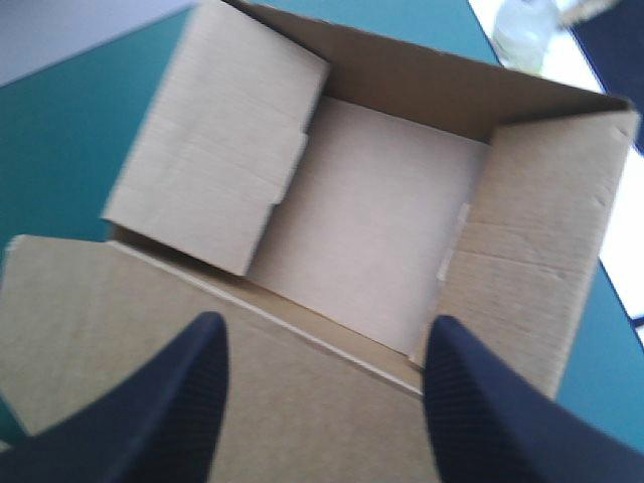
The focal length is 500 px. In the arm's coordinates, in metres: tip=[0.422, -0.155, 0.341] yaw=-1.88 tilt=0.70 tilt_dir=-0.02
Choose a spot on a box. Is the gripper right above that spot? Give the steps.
Box: pixel (372, 202)
Going straight down, the gripper lands at: (402, 365)
Offset right in the image ≈ -0.019 m
Offset up in the image ≈ 0.128 m
Image right, in the arm's axes = (cos(yaw), sin(yaw)) = (cos(-1.88), sin(-1.88)) = (-0.304, -0.953)
Image up, in the arm's axes = (-sin(yaw), cos(yaw)) = (0.953, -0.304)
Move = offset right · image right + offset up · image up = -0.019 · (-0.304, -0.953) + 0.128 · (0.953, -0.304) = (0.128, -0.021) m
Target = tip + move = (0.422, -0.155) + (0.128, -0.021) = (0.550, -0.176) m
Length of the move = √(0.128² + (-0.021)²) = 0.130 m
Lined up (within 0.02 m)? 0.130 ≥ 0.02, so no
